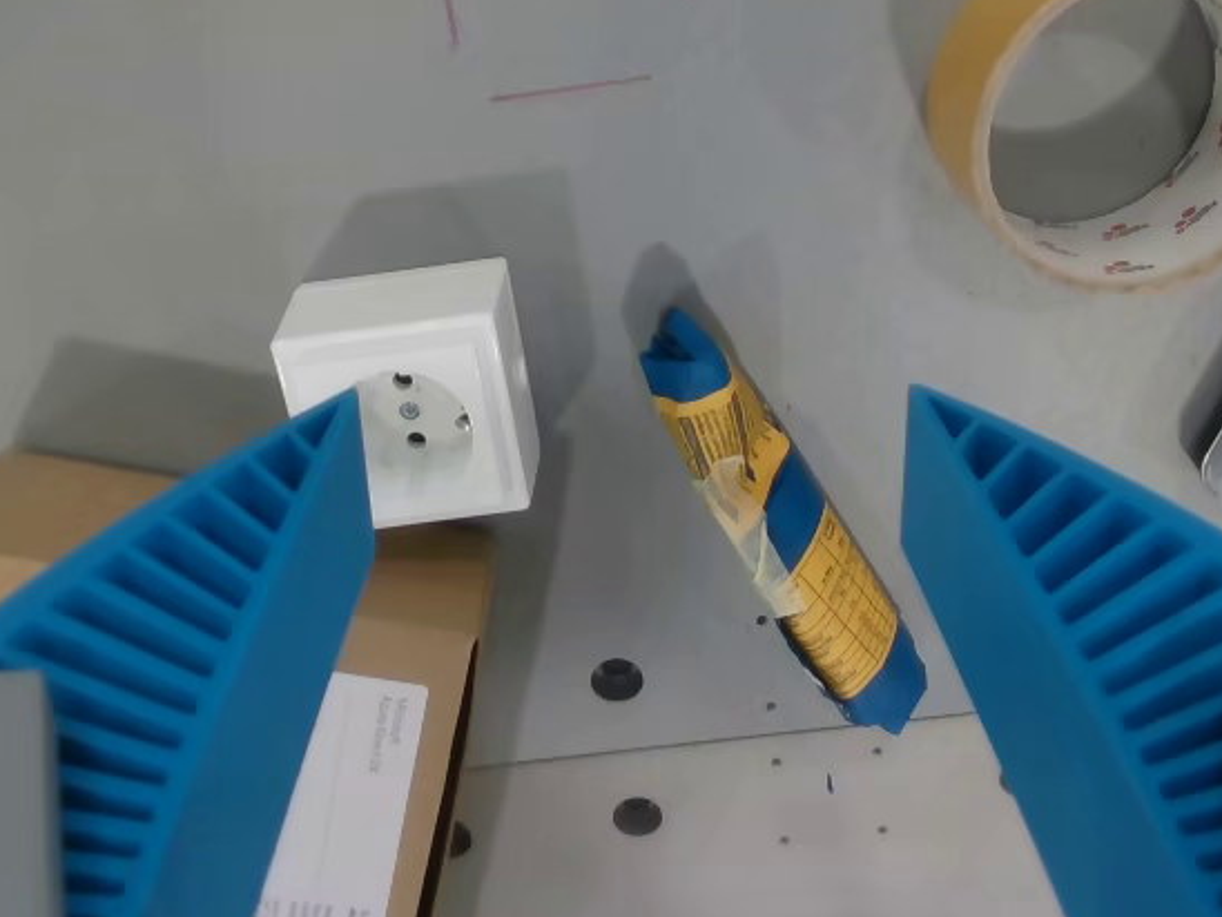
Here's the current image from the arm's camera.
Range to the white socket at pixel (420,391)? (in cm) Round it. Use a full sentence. Relative to the camera, the white socket at pixel (420,391) sits at a depth of 38 cm.
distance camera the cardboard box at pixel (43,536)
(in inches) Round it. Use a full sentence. Measured from the camera, the cardboard box at pixel (43,536) is 15 in away.
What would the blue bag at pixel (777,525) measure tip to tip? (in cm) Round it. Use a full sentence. Tip to tip, the blue bag at pixel (777,525) measures about 15 cm.
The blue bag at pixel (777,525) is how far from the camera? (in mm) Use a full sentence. The z-distance from the camera to the blue bag at pixel (777,525) is 405 mm.
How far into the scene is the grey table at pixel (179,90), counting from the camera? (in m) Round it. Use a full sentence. From the viewpoint of this photo, the grey table at pixel (179,90) is 0.37 m away.
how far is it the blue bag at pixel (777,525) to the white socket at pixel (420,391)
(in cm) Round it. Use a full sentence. A string stretched from the blue bag at pixel (777,525) to the white socket at pixel (420,391) would measure 11 cm.
